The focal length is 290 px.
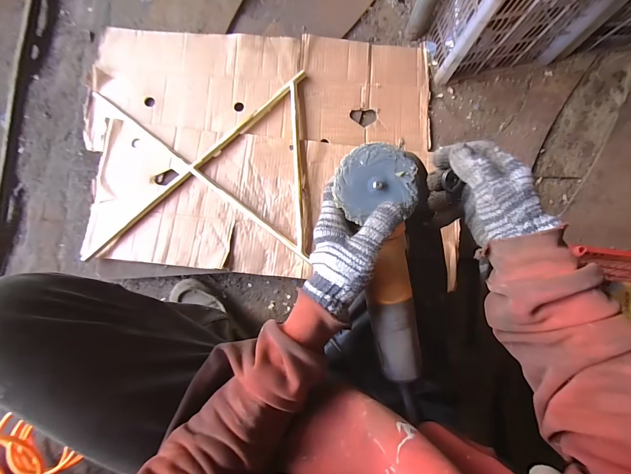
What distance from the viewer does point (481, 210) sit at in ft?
1.013

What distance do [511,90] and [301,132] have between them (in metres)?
0.551

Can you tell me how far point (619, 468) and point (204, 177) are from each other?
74.5 cm

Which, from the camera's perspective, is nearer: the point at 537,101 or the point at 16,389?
the point at 16,389

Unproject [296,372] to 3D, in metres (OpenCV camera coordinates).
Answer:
(-0.019, 0.137, 0.292)

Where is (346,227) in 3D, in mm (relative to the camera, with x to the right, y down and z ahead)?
(36, -11, 326)

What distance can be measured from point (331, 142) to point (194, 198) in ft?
1.158

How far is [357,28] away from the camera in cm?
74.5

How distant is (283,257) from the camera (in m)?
0.653

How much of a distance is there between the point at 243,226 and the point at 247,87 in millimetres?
347

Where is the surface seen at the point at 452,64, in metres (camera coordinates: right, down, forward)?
(0.317, -0.400, 0.665)

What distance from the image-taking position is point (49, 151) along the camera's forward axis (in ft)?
2.199

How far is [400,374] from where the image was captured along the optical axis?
1.155 feet

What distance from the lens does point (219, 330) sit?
21.03 inches

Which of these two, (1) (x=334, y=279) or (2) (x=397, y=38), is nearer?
(1) (x=334, y=279)

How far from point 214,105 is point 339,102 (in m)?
0.306

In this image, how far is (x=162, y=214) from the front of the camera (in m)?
0.652

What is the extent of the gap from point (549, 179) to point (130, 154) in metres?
1.016

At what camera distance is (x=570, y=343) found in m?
0.275

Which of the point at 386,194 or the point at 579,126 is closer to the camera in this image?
the point at 386,194

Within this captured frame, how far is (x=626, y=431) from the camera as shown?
23.3 centimetres
